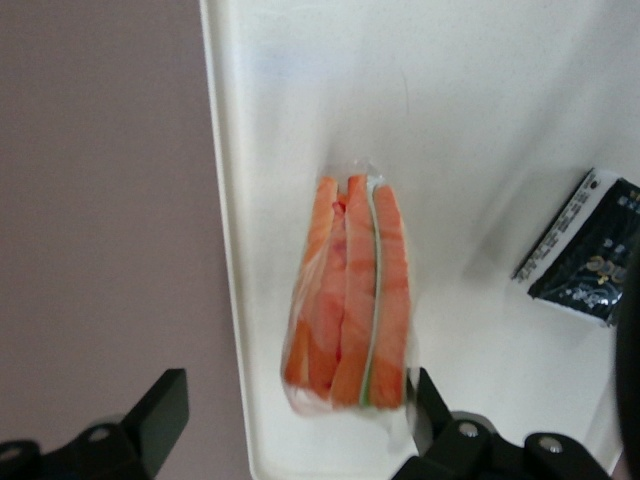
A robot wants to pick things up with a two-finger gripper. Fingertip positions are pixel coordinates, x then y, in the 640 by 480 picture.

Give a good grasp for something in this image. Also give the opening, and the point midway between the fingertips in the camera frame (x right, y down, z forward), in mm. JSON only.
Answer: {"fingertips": [[255, 331], [432, 302]], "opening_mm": 71, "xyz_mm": [7, 30, 151]}

